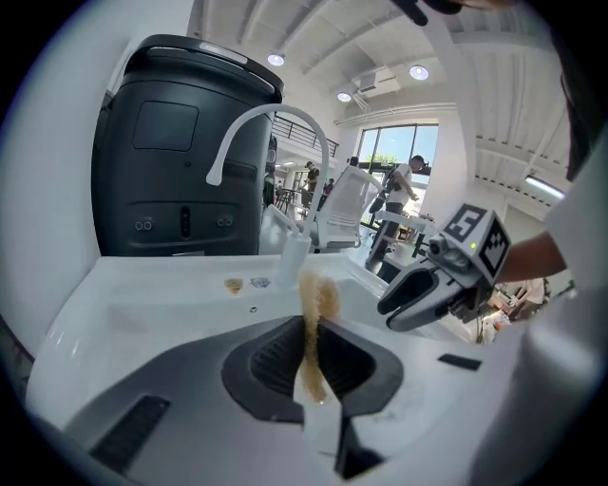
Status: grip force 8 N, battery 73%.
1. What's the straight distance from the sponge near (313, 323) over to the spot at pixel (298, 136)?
7004mm.
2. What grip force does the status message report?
8 N
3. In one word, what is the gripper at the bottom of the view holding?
Sponge
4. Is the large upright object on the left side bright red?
No, it's black.
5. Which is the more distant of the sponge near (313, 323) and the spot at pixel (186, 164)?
The spot at pixel (186, 164).
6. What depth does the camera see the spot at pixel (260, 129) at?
390mm.
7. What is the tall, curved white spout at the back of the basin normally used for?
It is normally used to deliver running water into the sink.
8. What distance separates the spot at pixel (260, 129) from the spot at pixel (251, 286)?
484mm.
